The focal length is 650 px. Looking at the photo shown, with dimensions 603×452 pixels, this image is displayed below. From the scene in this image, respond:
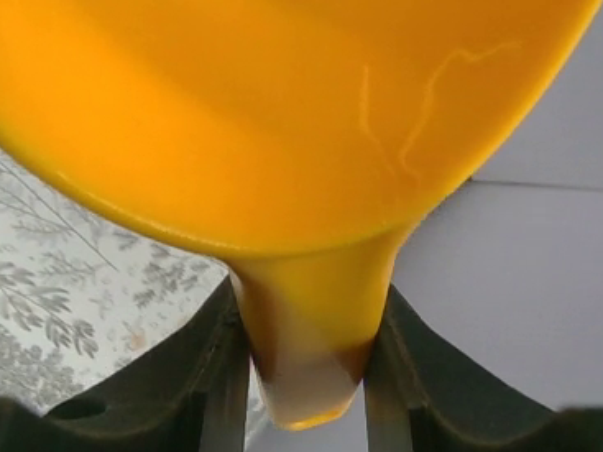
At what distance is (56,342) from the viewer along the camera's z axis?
46.3 centimetres

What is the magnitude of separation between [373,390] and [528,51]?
68 millimetres

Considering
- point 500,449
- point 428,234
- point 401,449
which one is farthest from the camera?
point 428,234

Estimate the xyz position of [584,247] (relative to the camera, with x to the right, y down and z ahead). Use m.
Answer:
(0.282, 0.021, 0.637)

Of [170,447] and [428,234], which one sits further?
[428,234]

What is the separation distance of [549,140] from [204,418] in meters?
0.68

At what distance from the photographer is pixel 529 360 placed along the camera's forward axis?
0.57 meters

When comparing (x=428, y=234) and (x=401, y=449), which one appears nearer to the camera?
(x=401, y=449)

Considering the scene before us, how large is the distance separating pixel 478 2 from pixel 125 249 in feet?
1.50

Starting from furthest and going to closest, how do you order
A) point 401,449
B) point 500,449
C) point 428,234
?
point 428,234 → point 401,449 → point 500,449

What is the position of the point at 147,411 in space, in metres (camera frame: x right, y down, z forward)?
(-0.017, 0.020, 0.070)

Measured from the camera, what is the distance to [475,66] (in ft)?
0.20

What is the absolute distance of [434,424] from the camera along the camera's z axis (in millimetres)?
65

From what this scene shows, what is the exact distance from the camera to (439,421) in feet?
0.21

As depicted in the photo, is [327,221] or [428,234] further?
[428,234]

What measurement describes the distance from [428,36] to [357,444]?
566 mm

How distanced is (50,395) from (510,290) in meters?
0.43

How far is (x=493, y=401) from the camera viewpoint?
0.249ft

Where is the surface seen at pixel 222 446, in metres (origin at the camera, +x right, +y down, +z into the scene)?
(-0.011, 0.030, 0.088)

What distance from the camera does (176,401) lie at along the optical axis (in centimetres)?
7.6

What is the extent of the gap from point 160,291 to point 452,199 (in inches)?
16.00

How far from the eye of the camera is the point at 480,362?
1.953 ft

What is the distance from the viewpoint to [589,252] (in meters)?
0.63
